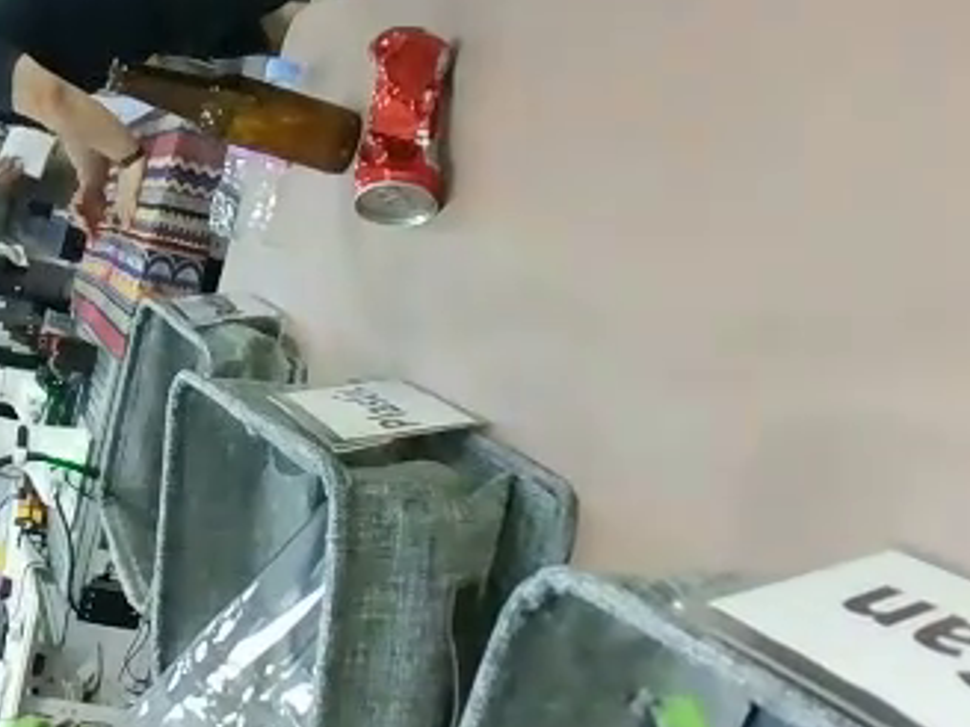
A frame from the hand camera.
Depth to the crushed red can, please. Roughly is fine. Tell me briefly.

Depth: 63 cm.

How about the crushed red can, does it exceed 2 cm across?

yes

